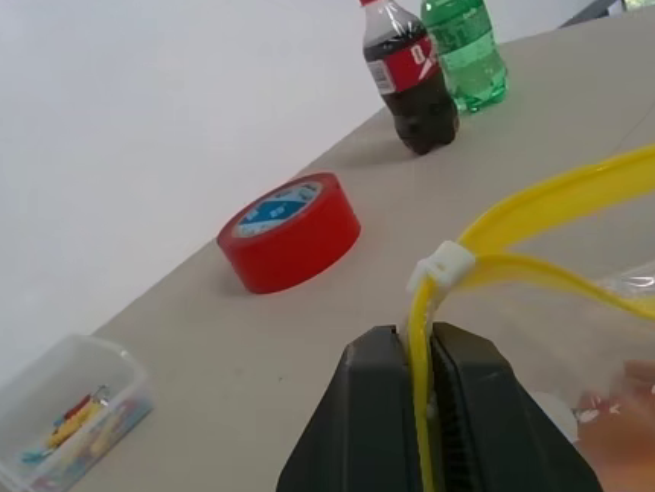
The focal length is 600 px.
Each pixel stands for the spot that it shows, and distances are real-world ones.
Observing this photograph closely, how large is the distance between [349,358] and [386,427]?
0.046 ft

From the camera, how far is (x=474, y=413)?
0.218 feet

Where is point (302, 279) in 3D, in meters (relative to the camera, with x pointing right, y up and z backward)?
(-0.019, -0.027, -0.466)

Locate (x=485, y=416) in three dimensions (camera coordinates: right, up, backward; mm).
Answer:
(18, -19, -66)

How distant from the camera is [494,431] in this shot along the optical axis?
6.4 cm

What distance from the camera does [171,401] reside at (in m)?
0.40

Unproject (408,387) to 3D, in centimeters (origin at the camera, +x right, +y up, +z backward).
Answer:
(1.0, -1.7, -7.2)

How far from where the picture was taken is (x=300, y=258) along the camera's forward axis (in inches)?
18.16

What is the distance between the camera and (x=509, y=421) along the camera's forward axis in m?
0.07

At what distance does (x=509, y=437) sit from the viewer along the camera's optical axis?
2.51 inches

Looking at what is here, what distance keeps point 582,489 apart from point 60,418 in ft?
1.44

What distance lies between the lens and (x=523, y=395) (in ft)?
0.23

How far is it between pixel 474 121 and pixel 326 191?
7.93 inches

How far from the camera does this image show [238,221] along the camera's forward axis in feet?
1.69

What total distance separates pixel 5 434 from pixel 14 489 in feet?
0.34

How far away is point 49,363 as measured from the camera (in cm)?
49.3
